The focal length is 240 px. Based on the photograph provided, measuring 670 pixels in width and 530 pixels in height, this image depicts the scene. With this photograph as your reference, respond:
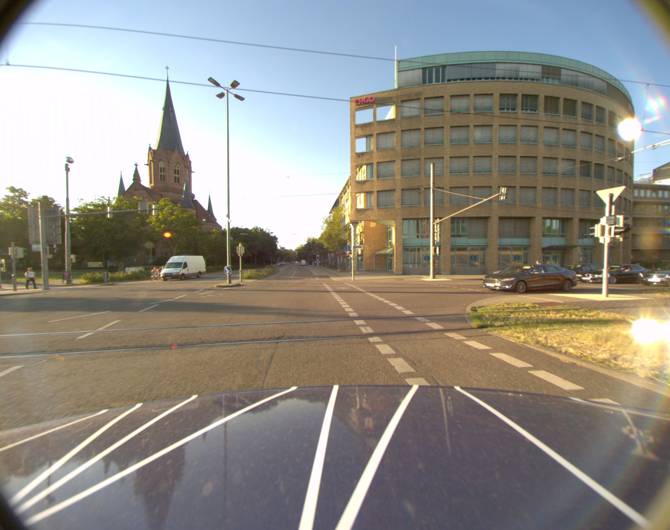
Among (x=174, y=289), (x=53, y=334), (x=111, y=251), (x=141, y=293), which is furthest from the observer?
(x=111, y=251)

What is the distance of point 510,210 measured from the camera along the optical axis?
27291 millimetres

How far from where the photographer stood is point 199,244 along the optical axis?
4820cm

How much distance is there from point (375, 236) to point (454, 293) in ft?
94.9

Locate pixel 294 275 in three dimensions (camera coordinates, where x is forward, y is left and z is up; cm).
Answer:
(3431, 607, -112)

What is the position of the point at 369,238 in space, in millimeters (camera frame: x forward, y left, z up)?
(39654, -5590, 4919)

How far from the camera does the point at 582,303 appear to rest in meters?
8.74

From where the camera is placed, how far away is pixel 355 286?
15.6 metres

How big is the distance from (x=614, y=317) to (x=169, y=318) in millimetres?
13265

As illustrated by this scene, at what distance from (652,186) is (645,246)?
21401mm

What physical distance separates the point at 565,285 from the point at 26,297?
29200 mm

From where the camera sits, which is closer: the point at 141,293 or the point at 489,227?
the point at 141,293

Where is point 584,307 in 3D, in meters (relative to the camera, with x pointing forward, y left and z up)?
(8.05, -8.48, -1.37)

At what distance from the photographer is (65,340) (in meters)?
5.37

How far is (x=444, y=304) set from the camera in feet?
28.4

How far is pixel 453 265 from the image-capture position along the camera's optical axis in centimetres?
2842

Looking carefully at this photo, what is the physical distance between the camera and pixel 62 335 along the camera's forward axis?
5785 mm

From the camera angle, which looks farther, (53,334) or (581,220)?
(581,220)

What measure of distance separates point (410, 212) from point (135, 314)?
87.2 feet

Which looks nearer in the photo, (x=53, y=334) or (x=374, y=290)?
(x=53, y=334)

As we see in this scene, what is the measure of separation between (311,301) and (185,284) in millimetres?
15229

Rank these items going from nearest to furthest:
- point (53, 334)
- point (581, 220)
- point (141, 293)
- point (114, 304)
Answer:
point (53, 334)
point (114, 304)
point (141, 293)
point (581, 220)

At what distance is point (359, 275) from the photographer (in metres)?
28.9
